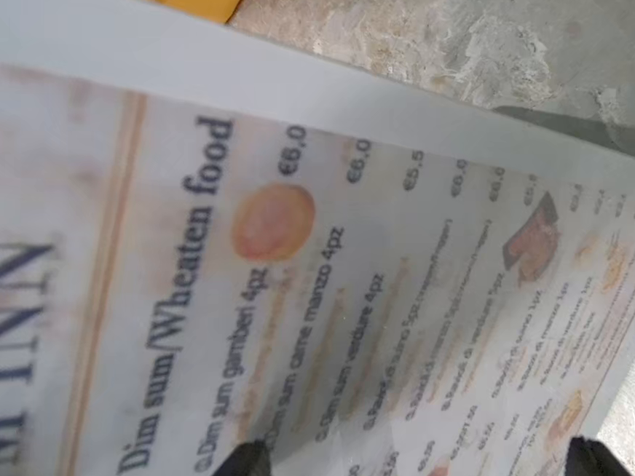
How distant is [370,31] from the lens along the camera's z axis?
26.6 centimetres

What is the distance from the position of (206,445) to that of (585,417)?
157 mm

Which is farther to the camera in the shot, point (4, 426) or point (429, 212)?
point (429, 212)

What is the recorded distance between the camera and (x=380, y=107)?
92 millimetres

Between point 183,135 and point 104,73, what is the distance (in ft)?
0.044

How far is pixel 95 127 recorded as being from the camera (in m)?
0.073

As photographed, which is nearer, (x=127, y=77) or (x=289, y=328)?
(x=127, y=77)

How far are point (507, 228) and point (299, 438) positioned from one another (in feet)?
0.225

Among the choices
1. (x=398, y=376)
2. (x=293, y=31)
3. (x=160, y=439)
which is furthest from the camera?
(x=293, y=31)

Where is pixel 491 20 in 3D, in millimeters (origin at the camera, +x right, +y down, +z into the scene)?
(84, -98, 218)

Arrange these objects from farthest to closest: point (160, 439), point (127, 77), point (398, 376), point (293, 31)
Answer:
point (293, 31)
point (398, 376)
point (160, 439)
point (127, 77)

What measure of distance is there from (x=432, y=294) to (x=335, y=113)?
0.052 metres

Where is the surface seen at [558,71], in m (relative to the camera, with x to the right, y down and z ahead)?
(0.108, -0.069, 0.199)

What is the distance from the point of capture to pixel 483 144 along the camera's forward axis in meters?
0.107

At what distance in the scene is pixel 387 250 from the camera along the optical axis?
10.8cm

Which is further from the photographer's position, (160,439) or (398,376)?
(398,376)

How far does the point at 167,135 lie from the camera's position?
78 mm

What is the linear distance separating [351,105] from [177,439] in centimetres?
6.5

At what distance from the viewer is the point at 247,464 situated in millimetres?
97

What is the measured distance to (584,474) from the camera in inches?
3.00

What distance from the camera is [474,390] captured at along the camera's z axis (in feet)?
0.469

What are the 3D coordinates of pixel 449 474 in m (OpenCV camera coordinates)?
(0.042, 0.068, 0.155)
